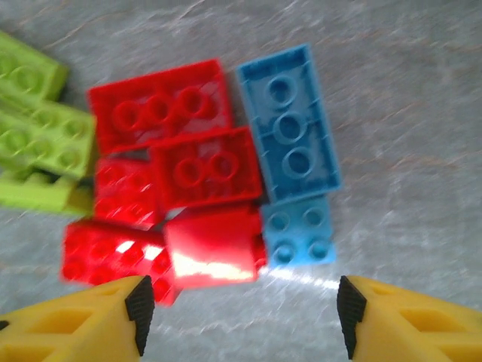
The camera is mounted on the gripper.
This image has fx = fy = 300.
**Question:** To center the gripper on the long blue brick at 291,124, go left or right? Use a full sentence.
**Answer:** To center on the long blue brick at 291,124, the arm must translate right.

**Question:** How far left or right of the fingertips is the small blue brick at 302,230? (Unit: millimetres) Use a full sentence.
**Answer:** The lateral move that lines the hand up with the small blue brick at 302,230 is 27 mm to the right.

**Question:** How far forward is the small blue brick at 302,230, measured from the fingertips along where the gripper points? (Unit: millimetres) Use a full sentence.
**Answer:** The gripper's remaining advance to be level with the small blue brick at 302,230 is 45 mm.

